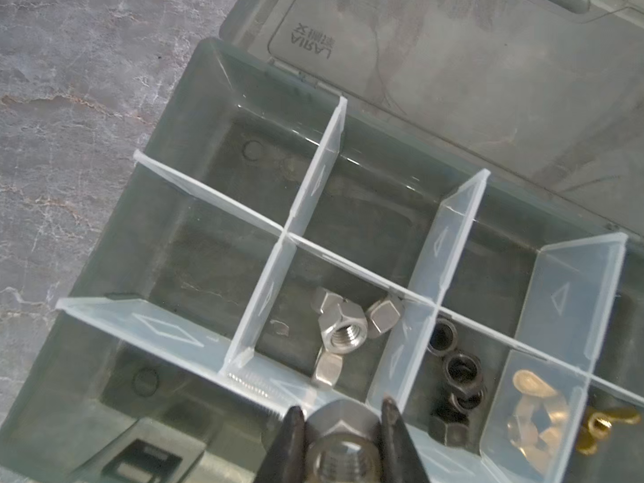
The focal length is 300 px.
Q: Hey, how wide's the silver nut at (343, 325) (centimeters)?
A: 2.4 centimeters
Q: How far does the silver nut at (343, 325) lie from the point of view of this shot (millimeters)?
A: 149 millimeters
